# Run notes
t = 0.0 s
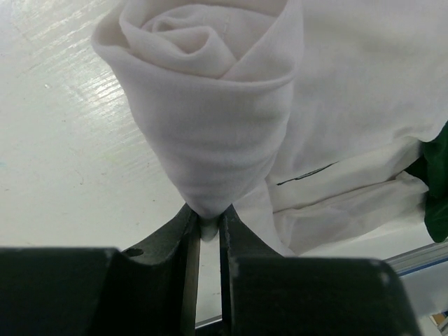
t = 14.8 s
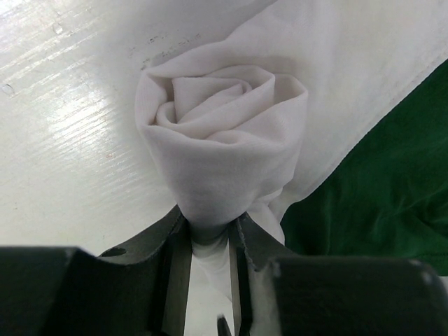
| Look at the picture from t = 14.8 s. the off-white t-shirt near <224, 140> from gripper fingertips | 51 mm |
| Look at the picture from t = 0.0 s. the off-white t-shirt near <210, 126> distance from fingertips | 45 mm |
